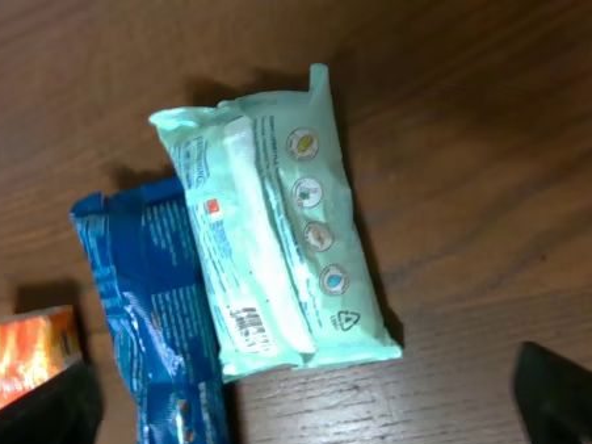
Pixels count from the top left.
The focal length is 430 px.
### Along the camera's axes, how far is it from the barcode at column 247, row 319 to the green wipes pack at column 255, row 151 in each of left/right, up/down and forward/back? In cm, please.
right: 0.5, up: 6.9, back: 2.1

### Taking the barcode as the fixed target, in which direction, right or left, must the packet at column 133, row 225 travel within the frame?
right

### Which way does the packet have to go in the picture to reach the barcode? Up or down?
down

